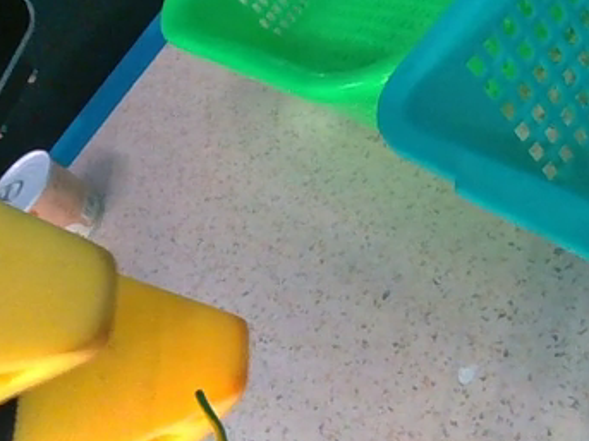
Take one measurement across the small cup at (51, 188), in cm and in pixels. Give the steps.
Real span ≈ 8.7 cm
Endpoints: (8, 169), (102, 211)
Span in pixels = √((102 − 8)² + (211 − 169)²) = 103 px
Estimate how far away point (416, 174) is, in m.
0.381
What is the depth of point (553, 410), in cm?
27.2
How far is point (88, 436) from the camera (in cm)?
13.8
